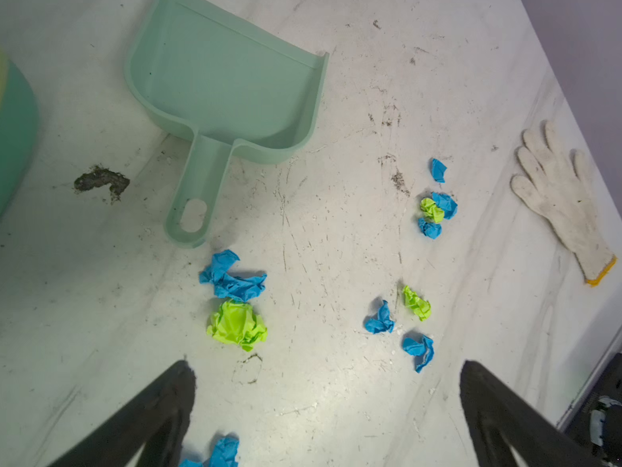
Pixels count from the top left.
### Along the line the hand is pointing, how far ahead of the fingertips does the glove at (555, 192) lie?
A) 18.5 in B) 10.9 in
B)

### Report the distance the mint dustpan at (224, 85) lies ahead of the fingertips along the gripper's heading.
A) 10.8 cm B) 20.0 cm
B)

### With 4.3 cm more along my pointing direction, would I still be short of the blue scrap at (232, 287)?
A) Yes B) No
A)

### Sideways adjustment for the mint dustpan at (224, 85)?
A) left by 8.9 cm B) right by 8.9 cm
A)

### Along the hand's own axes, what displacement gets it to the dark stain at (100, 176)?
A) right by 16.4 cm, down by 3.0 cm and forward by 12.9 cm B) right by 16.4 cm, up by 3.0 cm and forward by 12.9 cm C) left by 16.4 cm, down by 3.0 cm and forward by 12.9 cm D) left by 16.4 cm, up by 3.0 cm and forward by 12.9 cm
D)

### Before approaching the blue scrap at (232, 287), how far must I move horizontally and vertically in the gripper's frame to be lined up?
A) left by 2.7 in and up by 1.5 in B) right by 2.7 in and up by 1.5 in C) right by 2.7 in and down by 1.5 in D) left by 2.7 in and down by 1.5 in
D)

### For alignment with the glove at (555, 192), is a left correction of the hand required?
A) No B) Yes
A)

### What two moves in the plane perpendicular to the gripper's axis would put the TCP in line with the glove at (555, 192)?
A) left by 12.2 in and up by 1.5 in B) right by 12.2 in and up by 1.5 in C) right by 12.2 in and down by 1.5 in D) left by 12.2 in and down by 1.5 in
C)

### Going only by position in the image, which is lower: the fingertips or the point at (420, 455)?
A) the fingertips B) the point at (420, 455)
B)

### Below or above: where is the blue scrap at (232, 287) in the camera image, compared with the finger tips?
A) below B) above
B)

